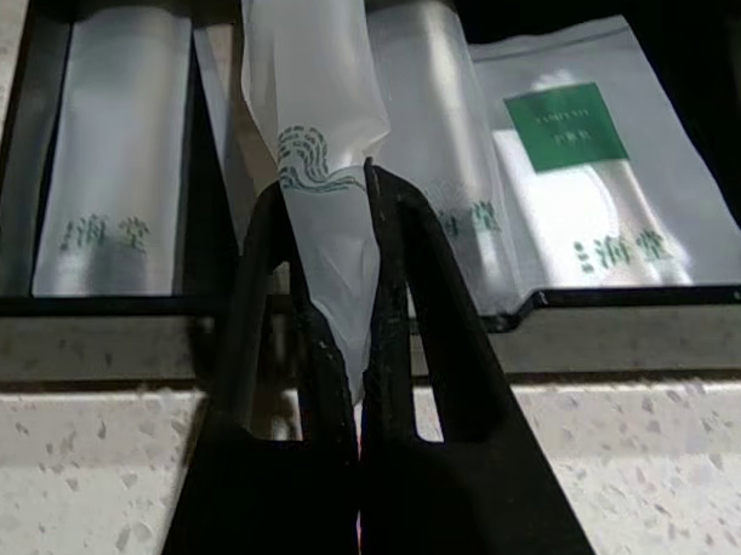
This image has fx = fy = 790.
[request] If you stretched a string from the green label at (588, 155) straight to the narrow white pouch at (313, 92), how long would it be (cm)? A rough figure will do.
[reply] Around 11 centimeters.
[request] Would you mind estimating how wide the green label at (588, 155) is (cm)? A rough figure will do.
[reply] Somewhere near 3 centimeters.
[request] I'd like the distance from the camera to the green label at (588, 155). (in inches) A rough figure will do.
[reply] 9 inches.
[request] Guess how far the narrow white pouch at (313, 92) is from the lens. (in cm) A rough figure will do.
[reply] Maybe 15 centimeters.
